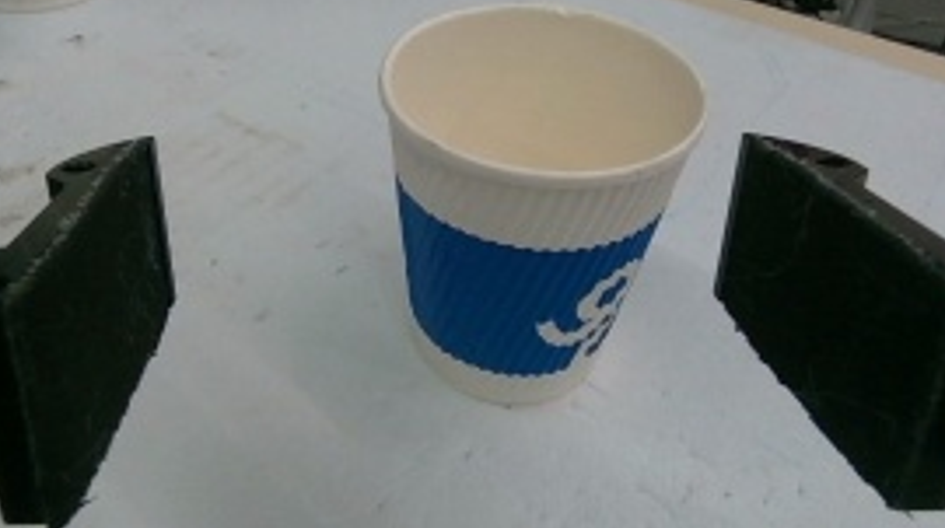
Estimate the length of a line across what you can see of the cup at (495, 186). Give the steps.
True span ~ 6.6 cm
Edge pixels: (392, 140), (642, 252)
Apparent span = sqrt((642 - 392)**2 + (252 - 140)**2) = 274 px
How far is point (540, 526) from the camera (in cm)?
19.2
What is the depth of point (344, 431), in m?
0.213
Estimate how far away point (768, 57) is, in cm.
37.0
